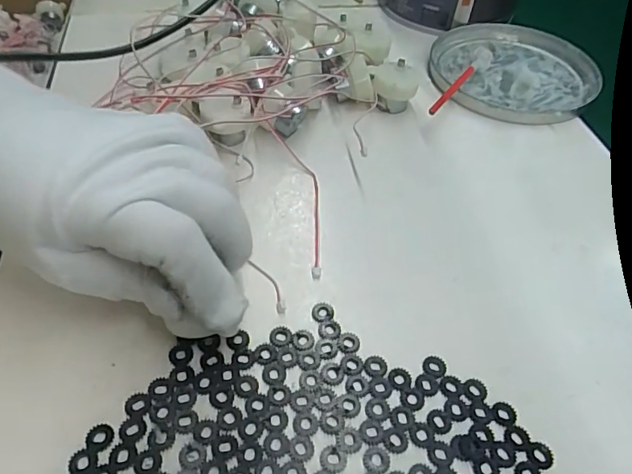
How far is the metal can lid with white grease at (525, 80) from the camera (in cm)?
39.6
